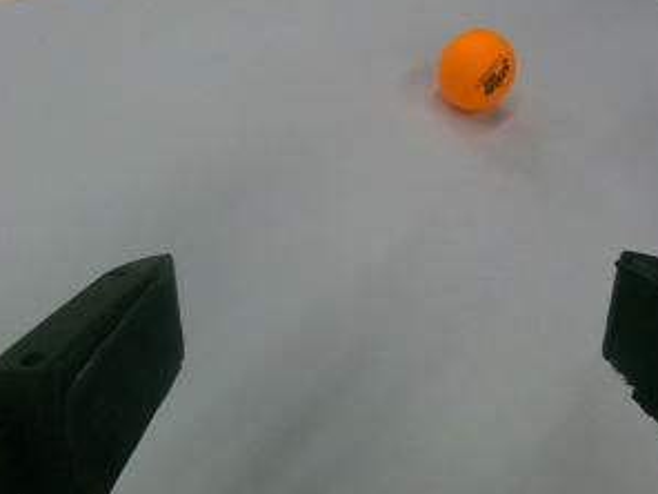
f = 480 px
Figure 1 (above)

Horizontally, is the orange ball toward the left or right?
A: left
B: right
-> B
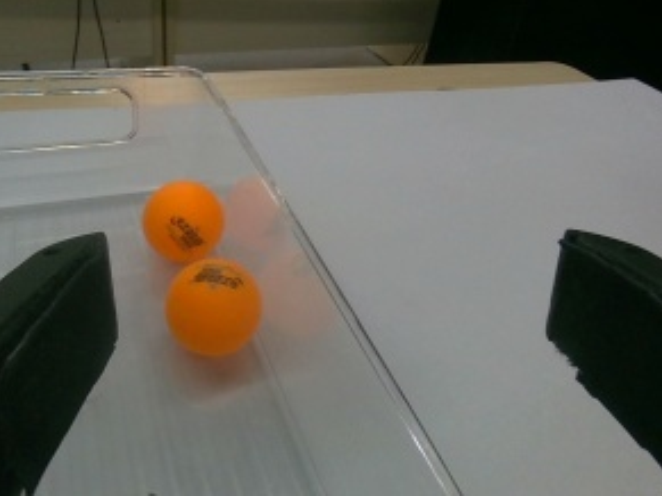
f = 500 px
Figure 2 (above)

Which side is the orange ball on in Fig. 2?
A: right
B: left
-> B
